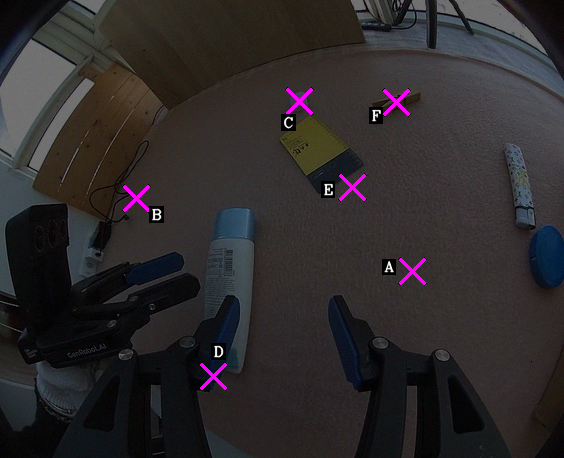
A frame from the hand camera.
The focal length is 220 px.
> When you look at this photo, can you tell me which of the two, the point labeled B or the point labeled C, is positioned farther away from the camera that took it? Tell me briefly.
The point labeled B lies farther out.
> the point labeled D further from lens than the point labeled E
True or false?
false
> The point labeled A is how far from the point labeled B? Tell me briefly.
Roughly 48.4 centimetres in a straight line.
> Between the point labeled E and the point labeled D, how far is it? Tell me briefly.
Roughly 16.5 centimetres in a straight line.
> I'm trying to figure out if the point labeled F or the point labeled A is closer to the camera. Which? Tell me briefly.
Looks like the point labeled A.
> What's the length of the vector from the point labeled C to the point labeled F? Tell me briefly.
Approximately 11.4 centimetres.
